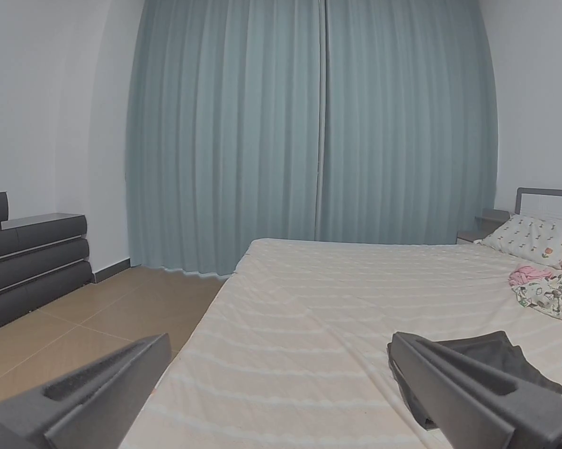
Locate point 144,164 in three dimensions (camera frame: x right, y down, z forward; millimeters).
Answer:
(-1188, -520, 1937)

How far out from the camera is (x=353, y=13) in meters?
1.62

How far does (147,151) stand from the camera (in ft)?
6.29

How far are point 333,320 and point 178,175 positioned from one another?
5.810 ft

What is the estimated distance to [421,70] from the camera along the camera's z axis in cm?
166.1

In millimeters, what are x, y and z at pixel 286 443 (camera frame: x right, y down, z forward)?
(9, 315, 284)

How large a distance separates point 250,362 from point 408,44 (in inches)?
95.58

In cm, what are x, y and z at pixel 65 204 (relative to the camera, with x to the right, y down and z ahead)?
(-172.1, -15.2, 156.0)

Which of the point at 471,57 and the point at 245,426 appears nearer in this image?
the point at 245,426

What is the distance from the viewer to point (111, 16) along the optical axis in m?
1.37

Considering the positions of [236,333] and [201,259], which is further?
[201,259]

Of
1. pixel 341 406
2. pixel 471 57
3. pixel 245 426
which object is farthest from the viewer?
pixel 471 57

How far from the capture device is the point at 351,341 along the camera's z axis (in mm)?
547

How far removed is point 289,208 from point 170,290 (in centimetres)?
110.2

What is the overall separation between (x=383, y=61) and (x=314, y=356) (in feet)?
7.02

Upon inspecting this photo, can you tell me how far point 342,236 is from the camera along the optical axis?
1917 millimetres

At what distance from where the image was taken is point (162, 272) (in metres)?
2.03

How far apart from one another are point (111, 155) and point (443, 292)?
237.3 cm

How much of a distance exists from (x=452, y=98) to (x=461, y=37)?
675 millimetres

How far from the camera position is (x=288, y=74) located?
1.76m

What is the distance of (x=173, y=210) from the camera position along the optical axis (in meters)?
1.99

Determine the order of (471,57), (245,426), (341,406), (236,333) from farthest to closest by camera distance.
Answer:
(471,57) > (236,333) > (341,406) > (245,426)

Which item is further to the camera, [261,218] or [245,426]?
[261,218]
